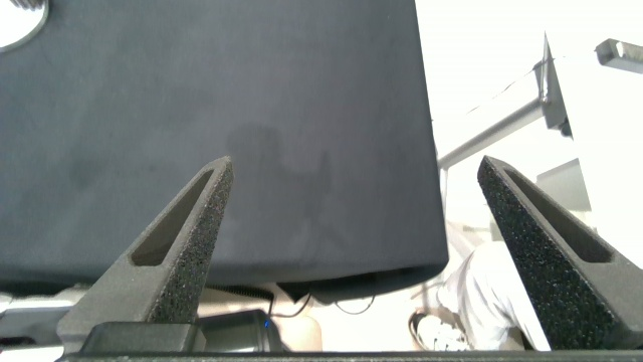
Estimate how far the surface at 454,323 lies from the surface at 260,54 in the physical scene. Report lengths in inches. Roughly 47.7 inches
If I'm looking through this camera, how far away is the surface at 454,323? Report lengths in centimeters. Roughly 123.4 centimeters
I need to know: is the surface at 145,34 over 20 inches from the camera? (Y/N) N
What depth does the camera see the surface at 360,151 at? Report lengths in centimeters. Roughly 43.8 centimeters
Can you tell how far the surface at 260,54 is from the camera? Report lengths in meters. Roughly 0.438 meters
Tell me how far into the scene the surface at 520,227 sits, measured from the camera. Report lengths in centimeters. Roughly 9.8 centimeters
